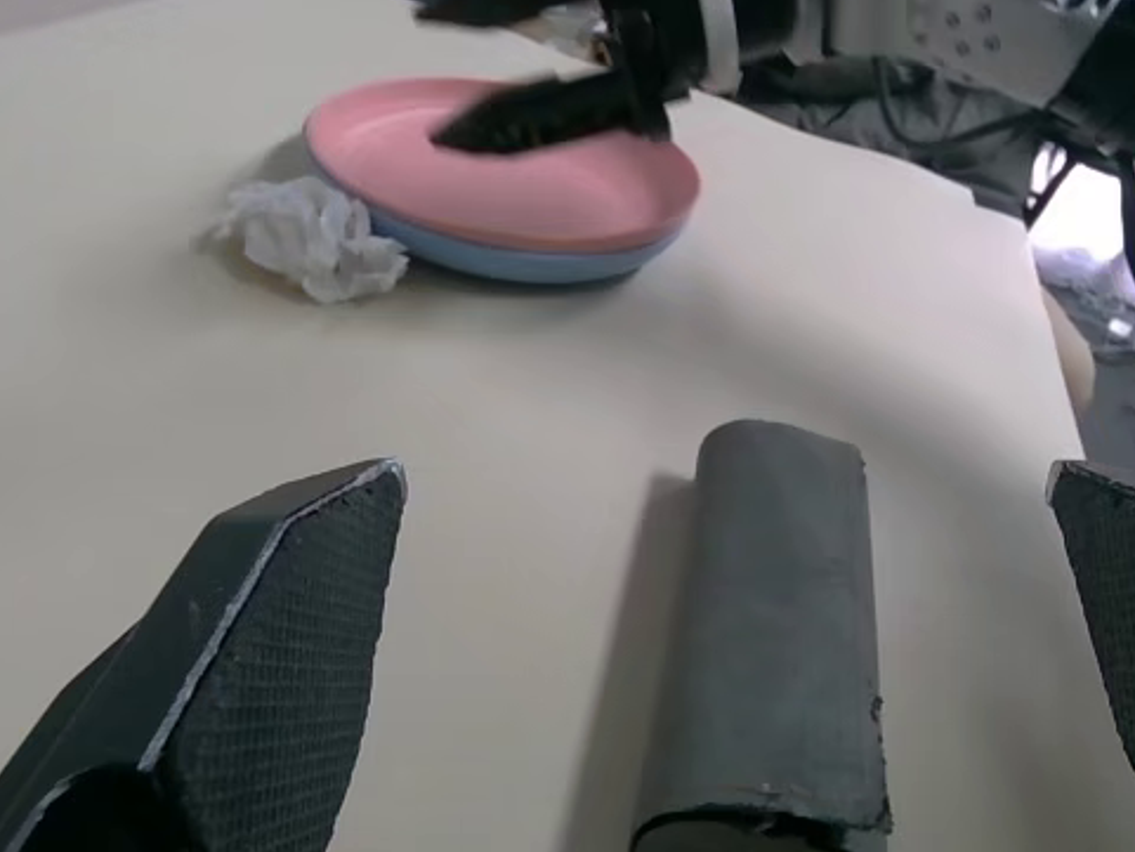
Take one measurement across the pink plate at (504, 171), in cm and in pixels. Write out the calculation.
Actual size ≈ 18.7 cm
Opposite edges: (319, 109), (675, 229)
Apparent size = √((675 - 319)² + (229 - 109)²) = 376 px
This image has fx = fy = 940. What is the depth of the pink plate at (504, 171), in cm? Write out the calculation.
Depth = focal length × actual size / apparent size = 940 × 18.7 / 376 = 46.8 cm
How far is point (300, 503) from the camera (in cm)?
8.0
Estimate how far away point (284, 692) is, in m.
0.07
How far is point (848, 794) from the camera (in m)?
0.20
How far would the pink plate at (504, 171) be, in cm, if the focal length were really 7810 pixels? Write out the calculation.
Depth = focal length × actual size / apparent size = 7810 × 18.7 / 376 = 388.4 cm
